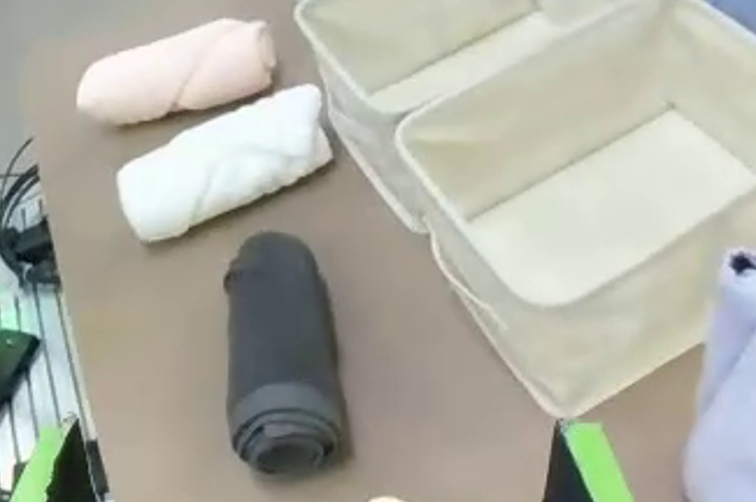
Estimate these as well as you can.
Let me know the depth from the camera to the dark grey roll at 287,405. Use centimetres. ~57.7 centimetres
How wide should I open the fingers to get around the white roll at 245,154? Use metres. ~0.089 metres
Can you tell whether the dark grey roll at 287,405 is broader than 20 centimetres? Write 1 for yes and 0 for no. 0
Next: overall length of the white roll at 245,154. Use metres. ~0.203 metres
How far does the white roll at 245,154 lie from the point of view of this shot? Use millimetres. ~794 millimetres
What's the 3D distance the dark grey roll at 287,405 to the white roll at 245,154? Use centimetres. ~29.1 centimetres
